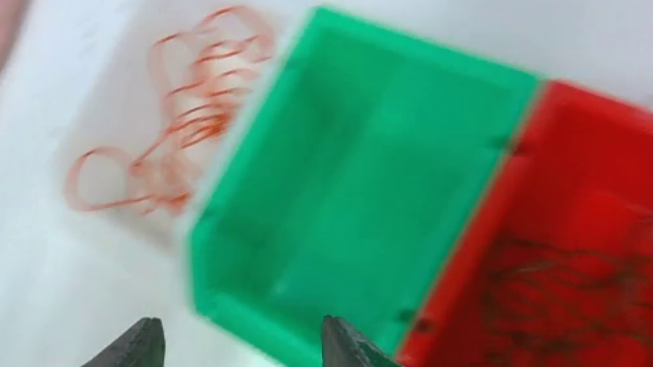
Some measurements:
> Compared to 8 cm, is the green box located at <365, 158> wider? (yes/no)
yes
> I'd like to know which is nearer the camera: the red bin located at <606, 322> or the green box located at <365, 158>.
the red bin
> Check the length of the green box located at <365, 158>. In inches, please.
7.0 in
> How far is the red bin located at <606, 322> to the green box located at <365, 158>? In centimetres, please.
15.8 cm
